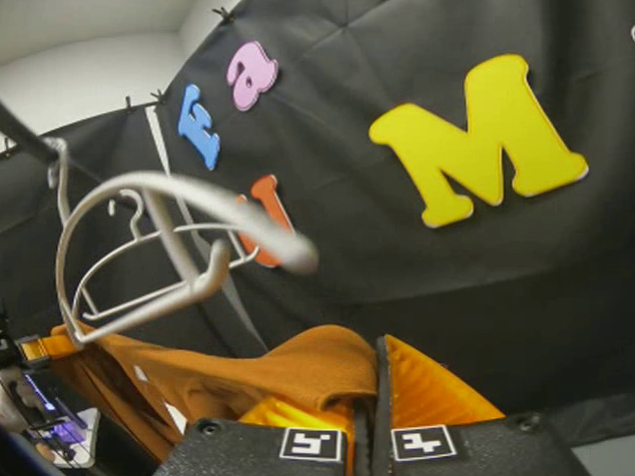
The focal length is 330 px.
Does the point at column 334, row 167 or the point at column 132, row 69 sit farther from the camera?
The point at column 132, row 69.
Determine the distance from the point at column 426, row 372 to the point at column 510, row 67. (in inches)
21.5 inches.
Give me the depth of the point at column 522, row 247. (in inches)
20.1 inches.
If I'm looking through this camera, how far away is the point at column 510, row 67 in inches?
15.1 inches.
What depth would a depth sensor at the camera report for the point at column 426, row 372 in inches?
4.3 inches.
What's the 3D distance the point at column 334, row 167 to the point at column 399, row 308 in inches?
16.7 inches.
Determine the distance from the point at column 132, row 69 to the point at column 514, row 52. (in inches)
76.8 inches.
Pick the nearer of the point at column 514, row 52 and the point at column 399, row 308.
The point at column 514, row 52.
